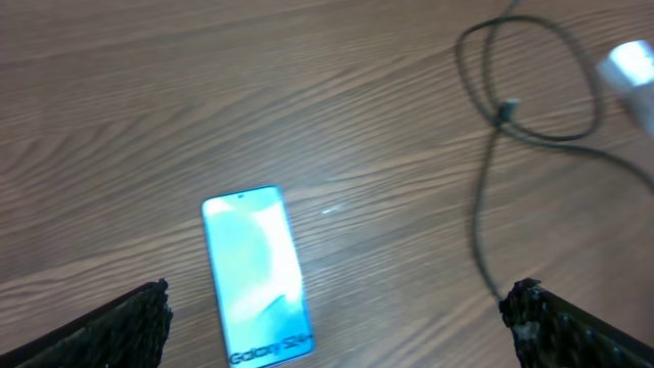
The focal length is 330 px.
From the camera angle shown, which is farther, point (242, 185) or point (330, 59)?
point (330, 59)

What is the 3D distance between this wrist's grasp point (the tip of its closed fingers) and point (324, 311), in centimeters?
23.2

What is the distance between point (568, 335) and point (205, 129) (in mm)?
335

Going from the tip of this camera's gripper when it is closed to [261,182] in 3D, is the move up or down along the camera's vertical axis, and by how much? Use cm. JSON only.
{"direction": "up", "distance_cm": 3.6}

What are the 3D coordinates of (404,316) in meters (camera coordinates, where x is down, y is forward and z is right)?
(0.128, 0.323, 0.074)

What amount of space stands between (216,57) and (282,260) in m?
0.231

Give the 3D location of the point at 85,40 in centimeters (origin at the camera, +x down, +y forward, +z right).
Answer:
(-15.1, 34.3, -25.4)

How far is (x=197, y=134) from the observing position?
33.6cm

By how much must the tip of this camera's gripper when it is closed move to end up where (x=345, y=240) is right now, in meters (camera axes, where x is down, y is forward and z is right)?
(0.022, 0.238, 0.019)

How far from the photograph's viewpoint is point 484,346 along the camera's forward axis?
328 millimetres

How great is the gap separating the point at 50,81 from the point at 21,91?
0.084ft

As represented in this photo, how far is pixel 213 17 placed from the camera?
0.377 m

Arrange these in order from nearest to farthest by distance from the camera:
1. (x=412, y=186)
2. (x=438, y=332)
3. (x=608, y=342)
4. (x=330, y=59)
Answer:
(x=608, y=342) → (x=438, y=332) → (x=412, y=186) → (x=330, y=59)

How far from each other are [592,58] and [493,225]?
308 millimetres

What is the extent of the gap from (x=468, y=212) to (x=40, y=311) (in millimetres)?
411

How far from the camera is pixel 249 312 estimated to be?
294mm

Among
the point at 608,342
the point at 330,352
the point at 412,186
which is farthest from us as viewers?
the point at 412,186

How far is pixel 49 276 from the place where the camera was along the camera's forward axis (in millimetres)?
280

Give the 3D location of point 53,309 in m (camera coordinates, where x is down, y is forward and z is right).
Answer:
(0.104, 0.274, -0.229)

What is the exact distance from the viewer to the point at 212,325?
0.292m

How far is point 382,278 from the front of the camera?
32.9 cm

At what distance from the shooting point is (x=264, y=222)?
317 mm

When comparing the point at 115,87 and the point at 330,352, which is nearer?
the point at 330,352

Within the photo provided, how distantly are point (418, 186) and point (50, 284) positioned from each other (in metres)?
0.354

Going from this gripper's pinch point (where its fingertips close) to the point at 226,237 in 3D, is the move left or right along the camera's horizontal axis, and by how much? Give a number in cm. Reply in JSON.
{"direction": "left", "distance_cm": 9.3}

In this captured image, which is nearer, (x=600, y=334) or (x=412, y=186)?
(x=600, y=334)

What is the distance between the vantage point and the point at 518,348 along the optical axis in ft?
0.279
